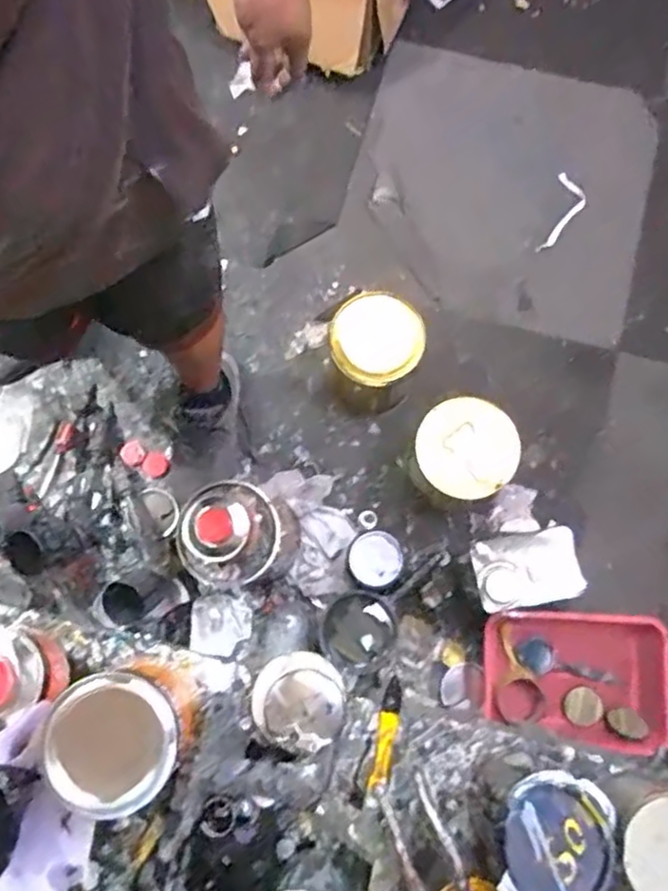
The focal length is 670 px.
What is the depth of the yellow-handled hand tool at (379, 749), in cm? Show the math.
Edges: (400, 683), (355, 806)
Physical span across the view ≈ 12.6 cm
Span in pixels = √((400 − 355)² + (806 − 683)²) = 131 px
Depth = focal length × physical span / span in pixels = 670 × 12.6 / 131 = 64.4 cm
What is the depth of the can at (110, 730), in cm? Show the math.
Edges: (123, 666), (123, 818)
Physical span across the view ≈ 13.5 cm
Span in pixels = 818 − 666 = 152 px
Depth = focal length × physical span / span in pixels = 670 × 13.5 / 152 = 59.5 cm
